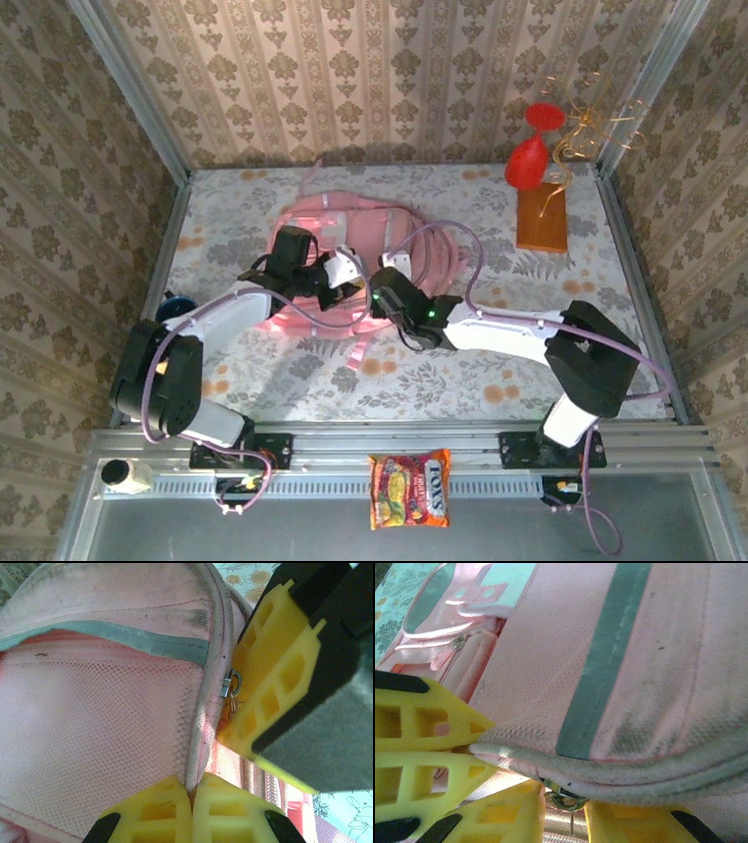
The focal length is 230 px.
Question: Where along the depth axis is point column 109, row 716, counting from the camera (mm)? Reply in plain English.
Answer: 108 millimeters from the camera.

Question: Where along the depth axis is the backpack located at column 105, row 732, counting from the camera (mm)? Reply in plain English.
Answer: 108 millimeters from the camera.

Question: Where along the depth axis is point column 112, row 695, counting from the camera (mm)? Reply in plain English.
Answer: 110 millimeters from the camera.

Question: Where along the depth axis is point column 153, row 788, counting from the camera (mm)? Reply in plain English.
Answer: 78 millimeters from the camera.

